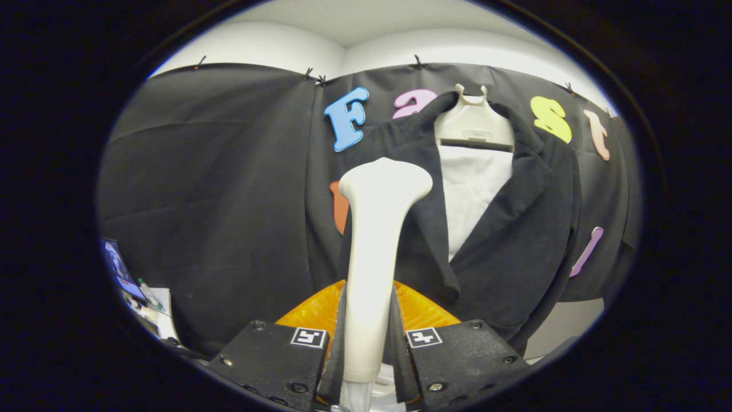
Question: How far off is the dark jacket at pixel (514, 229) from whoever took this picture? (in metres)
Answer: 0.193

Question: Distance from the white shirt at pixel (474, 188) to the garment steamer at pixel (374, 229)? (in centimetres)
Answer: 18.6

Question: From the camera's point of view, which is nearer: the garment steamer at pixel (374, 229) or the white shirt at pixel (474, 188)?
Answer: garment steamer

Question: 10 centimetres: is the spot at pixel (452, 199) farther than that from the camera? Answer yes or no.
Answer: yes

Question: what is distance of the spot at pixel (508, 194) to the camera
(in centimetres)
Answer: 19.8

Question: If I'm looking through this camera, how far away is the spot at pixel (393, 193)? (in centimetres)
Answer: 14.8

